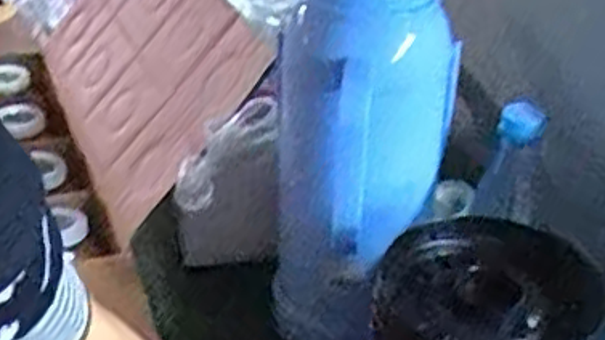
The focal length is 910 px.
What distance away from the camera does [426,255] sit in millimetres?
644

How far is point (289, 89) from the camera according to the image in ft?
2.365

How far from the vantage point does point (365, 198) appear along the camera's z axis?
671 millimetres

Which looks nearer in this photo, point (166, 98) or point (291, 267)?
point (291, 267)

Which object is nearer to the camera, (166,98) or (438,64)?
(438,64)

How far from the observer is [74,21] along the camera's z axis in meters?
1.076

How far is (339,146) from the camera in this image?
675 millimetres

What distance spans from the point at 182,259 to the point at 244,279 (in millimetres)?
86

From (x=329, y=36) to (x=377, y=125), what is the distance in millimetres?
78

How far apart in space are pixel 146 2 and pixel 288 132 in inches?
13.11

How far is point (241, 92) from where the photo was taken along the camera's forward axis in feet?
2.528

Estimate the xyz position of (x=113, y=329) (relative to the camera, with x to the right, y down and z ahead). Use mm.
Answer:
(-89, 75, 427)

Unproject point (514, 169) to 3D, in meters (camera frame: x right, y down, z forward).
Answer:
(0.172, -0.001, 0.751)

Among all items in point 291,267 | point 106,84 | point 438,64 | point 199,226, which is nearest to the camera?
point 438,64

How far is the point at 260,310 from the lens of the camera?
0.824m

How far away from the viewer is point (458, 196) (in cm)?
98.2

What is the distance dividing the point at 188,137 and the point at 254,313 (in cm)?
17.1

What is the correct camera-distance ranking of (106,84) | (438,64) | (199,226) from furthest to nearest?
(106,84) > (199,226) > (438,64)

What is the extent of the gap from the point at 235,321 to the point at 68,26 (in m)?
0.444

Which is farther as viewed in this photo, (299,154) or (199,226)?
(199,226)

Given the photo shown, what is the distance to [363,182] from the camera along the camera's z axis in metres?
0.669

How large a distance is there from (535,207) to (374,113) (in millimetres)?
199

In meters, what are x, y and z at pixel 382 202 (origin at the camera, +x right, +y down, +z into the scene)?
(0.058, 0.024, 0.671)
